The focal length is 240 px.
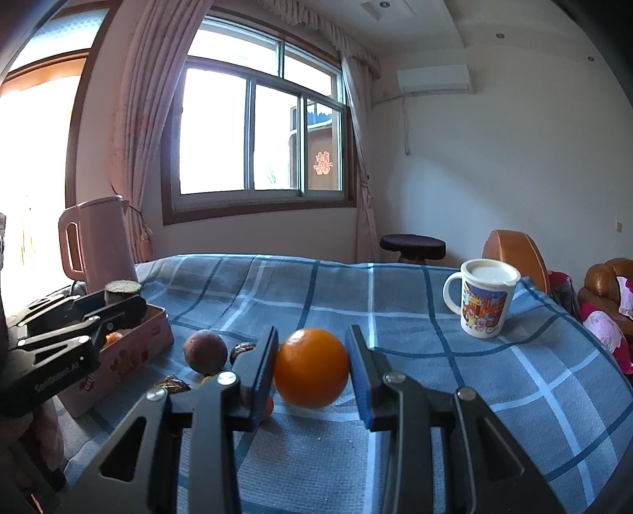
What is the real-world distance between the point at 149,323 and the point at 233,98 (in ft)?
5.421

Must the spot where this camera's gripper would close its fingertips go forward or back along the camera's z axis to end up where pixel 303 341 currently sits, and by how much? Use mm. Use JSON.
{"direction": "back", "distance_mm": 26}

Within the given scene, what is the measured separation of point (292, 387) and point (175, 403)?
0.049 m

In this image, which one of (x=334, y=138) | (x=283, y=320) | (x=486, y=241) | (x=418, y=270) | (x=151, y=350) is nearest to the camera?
(x=151, y=350)

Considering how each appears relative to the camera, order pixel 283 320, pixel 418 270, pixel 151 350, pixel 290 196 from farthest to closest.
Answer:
1. pixel 290 196
2. pixel 418 270
3. pixel 283 320
4. pixel 151 350

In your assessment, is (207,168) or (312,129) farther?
(312,129)

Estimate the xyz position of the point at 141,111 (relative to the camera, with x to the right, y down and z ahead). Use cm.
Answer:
(-79.4, -75.1, 74.7)

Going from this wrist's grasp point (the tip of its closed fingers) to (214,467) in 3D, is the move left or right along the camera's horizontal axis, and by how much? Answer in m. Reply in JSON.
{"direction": "left", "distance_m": 0.023}

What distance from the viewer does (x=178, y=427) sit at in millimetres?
59

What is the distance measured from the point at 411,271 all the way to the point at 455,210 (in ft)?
7.071

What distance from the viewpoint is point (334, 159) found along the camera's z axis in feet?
7.442

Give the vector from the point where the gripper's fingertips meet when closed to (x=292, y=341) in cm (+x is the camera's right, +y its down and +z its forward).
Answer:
(-0.8, -0.5, -2.5)

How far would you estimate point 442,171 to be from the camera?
6.620ft

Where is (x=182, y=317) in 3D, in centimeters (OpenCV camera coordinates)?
(-21.3, 7.9, 36.4)

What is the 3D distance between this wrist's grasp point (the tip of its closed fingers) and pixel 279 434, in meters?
0.112

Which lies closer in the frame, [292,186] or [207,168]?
[207,168]

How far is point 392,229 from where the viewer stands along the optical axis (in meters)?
2.560

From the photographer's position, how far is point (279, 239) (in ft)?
5.755

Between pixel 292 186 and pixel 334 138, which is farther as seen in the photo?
pixel 334 138

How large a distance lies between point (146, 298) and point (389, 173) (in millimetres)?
2577

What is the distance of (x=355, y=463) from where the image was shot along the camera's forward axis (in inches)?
5.36

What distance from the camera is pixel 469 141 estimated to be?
5.648 ft

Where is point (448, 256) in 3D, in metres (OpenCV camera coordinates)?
(1.439, -0.150, 2.211)

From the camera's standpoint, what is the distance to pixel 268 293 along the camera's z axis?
0.424 meters

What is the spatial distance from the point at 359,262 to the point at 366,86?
78.32 inches

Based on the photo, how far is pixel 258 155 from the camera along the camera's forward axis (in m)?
1.584

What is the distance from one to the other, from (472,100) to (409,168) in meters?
1.086
